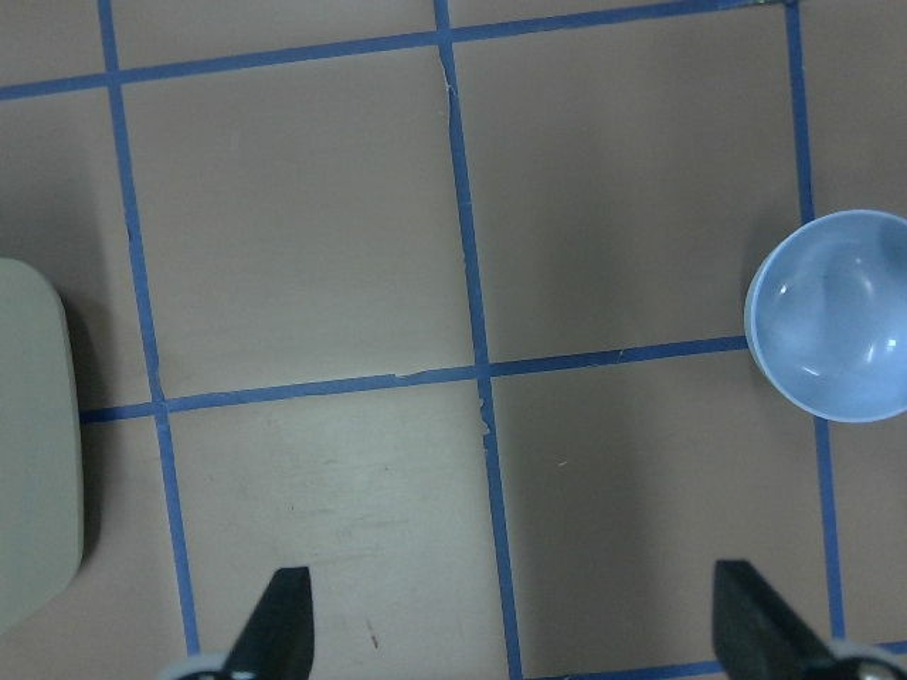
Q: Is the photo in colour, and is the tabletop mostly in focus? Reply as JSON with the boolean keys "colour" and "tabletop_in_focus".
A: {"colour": true, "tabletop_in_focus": true}
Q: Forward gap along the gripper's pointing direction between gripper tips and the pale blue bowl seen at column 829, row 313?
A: 31.4 centimetres
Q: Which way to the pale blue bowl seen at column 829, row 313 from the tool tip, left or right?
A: Right
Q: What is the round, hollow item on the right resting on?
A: It is resting on the surface marked with blue lines.
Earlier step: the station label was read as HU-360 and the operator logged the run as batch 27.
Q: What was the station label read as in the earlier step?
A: HU-360
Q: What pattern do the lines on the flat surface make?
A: A grid of blue lines
